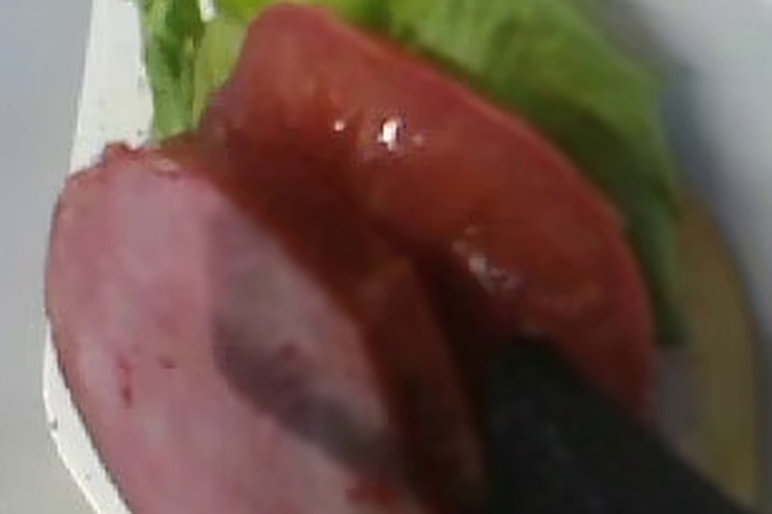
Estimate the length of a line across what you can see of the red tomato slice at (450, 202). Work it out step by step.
Real size ≈ 5.4 cm
Edge pixels: (252, 25), (650, 381)
Size in the image = √((650 − 252)² + (381 − 25)²) = 534 px
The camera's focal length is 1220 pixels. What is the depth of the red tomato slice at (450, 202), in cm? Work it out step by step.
Distance = focal length × real size ÷ size in the image = 1220 × 5.4 ÷ 534 = 12.3 cm
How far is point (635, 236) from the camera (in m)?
0.121
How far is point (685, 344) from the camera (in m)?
0.121
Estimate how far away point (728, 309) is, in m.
0.127
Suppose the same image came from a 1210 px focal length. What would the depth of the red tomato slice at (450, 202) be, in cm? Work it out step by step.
Distance = focal length × real size ÷ size in the image = 1210 × 5.4 ÷ 534 = 12.2 cm
